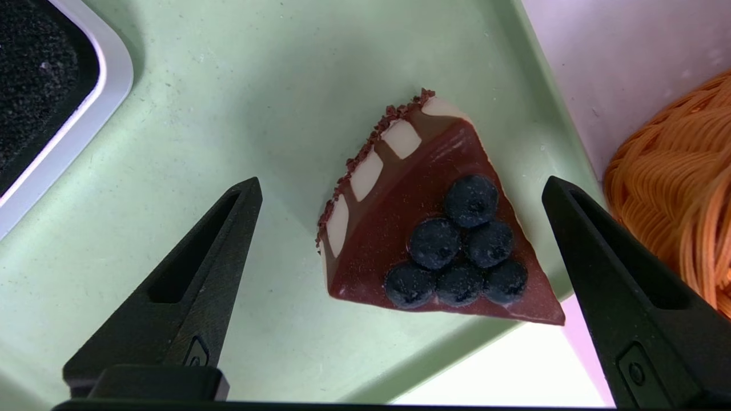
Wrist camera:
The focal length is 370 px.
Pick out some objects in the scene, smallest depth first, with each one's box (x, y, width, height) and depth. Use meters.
- chocolate cake slice: [317, 89, 248, 236], 0.110 m
- orange wicker basket: [604, 71, 127, 246], 0.112 m
- white container: [0, 0, 133, 240], 0.113 m
- green tray: [0, 0, 600, 404], 0.131 m

